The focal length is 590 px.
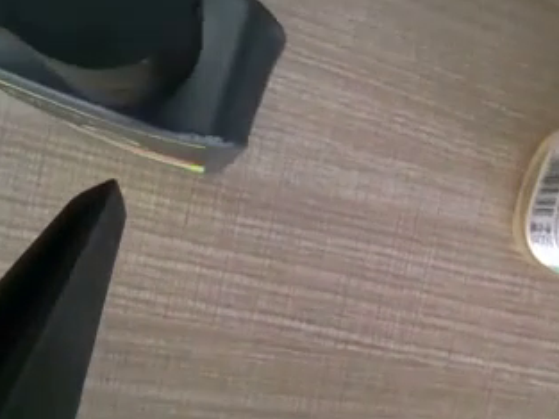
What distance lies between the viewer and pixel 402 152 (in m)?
0.234

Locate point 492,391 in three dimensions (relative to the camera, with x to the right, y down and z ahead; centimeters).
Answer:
(9.1, 7.8, 24.1)

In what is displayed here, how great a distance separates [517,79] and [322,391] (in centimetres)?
15.3

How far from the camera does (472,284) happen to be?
9.41 inches

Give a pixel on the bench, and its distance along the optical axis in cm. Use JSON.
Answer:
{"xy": [324, 353], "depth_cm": 23.0}

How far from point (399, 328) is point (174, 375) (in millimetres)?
91

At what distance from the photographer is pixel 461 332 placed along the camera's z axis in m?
0.238

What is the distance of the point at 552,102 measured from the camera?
0.244 meters

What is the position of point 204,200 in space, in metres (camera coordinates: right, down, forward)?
(-0.028, -0.003, 0.222)

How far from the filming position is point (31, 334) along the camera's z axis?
8.1 centimetres

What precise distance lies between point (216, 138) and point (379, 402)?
0.522 feet

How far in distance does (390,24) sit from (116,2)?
0.165 m

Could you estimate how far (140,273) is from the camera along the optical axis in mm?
219

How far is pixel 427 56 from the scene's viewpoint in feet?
0.772

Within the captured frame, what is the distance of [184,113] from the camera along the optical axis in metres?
0.113
